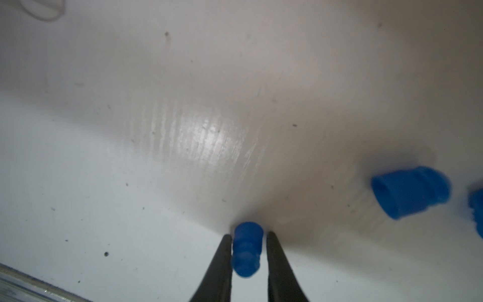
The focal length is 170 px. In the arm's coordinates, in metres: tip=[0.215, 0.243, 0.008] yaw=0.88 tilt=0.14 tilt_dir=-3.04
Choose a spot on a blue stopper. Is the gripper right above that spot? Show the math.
Blue stopper: at (406, 191)
Spot straight below the gripper: (246, 244)
Offset right in the image ≈ 0.058 m
Offset up in the image ≈ 0.047 m
Image right, in the arm's axes = (cos(yaw), sin(yaw)) = (cos(0.88), sin(0.88)) = (0.637, 0.771)
Image up, in the arm's axes = (-sin(yaw), cos(yaw)) = (-0.771, 0.637)
Move = offset right * image right + offset up * image up = 0.058 * (0.637, 0.771) + 0.047 * (-0.771, 0.637) = (0.001, 0.075) m
New position = tip + move = (0.215, 0.243) + (0.001, 0.075) = (0.216, 0.318) m
Length of the move = sqrt(0.001^2 + 0.075^2) = 0.075 m
Lined up (within 0.02 m)? 0.075 >= 0.02, so no
